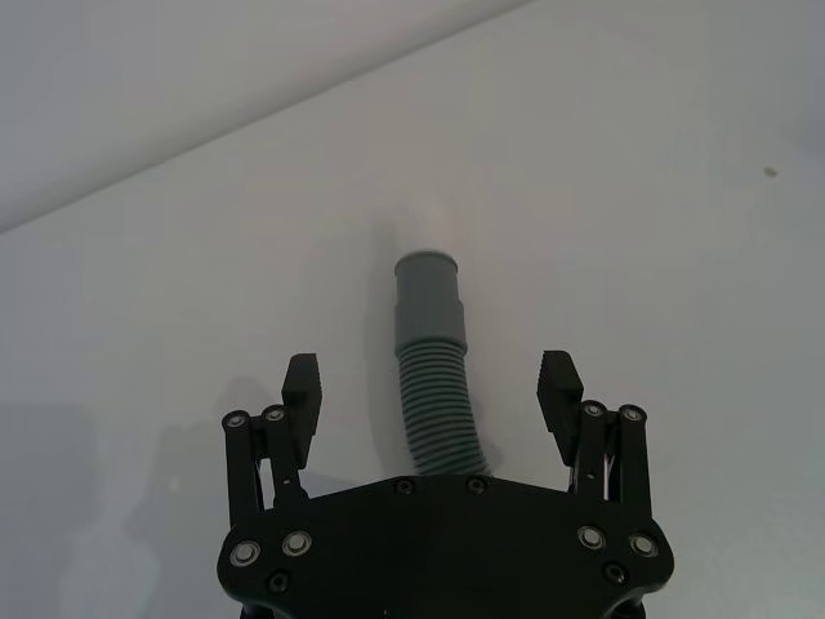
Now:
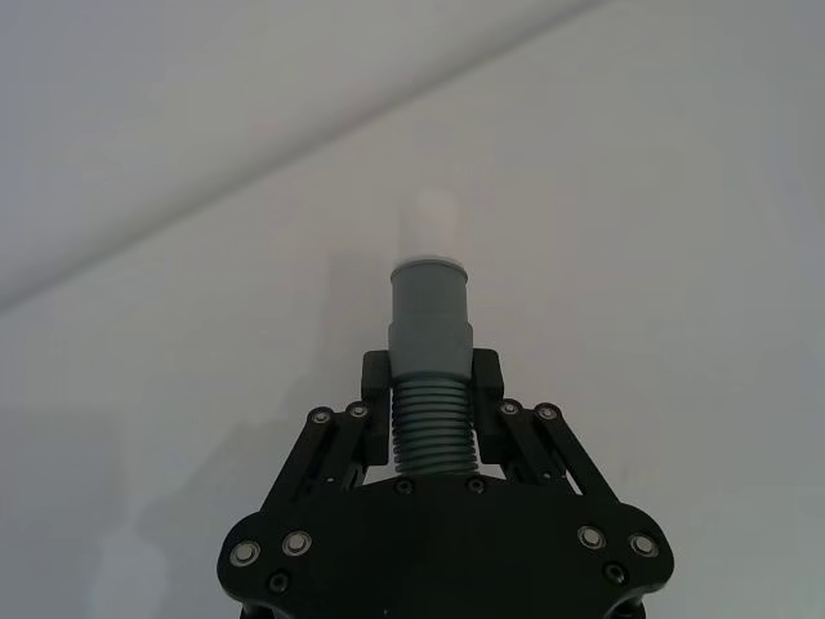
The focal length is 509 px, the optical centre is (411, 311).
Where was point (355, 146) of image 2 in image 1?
[328, 102]
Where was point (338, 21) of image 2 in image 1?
out of view
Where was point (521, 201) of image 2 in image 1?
[479, 158]
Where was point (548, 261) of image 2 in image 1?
[500, 211]
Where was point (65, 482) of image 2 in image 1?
[42, 387]
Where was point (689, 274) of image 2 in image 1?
[627, 228]
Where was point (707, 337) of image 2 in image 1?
[638, 283]
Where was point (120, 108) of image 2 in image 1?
[106, 49]
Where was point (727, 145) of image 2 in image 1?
[673, 118]
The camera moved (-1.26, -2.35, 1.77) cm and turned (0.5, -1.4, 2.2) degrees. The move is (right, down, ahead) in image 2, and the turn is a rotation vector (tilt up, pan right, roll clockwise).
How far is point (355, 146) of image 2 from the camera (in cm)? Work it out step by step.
Same point in image 1: (328, 102)
Lens distortion: small
Without the rotation = (328, 102) rotated by (-0.5, 1.4, -2.2) degrees = (333, 111)
Shift in y = 111 − 146 = -35 px
Pixels from centre = 111 − 311 = -200 px
Depth = (focal length × move down − pixels from centre × move ahead) ÷ shift = (509 × (-2.35) − (-200) × 1.77) ÷ (-35) = (-1196.15 − (-354)) ÷ (-35) = -842.15 ÷ (-35) = 24.1 cm
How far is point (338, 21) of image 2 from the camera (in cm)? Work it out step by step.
Same point in image 1: out of view, so can't triangulate
Estimated depth ≈ 22.0 cm
